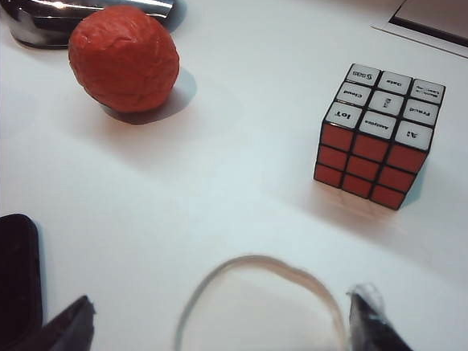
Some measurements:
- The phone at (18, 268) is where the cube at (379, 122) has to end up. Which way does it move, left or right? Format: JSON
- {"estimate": "left"}
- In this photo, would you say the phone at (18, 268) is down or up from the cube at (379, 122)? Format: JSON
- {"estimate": "down"}
